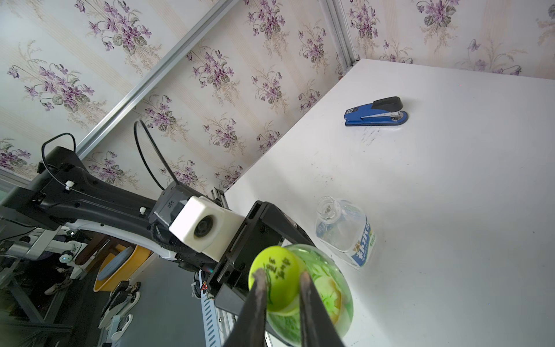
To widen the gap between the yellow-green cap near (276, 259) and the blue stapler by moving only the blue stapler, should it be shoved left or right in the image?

Right

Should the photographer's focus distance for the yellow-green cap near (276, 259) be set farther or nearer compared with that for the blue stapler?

Nearer

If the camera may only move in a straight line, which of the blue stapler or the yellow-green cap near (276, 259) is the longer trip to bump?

The blue stapler

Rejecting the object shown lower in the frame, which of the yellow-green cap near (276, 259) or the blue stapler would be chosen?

The blue stapler

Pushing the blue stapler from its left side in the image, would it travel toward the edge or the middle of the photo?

The edge

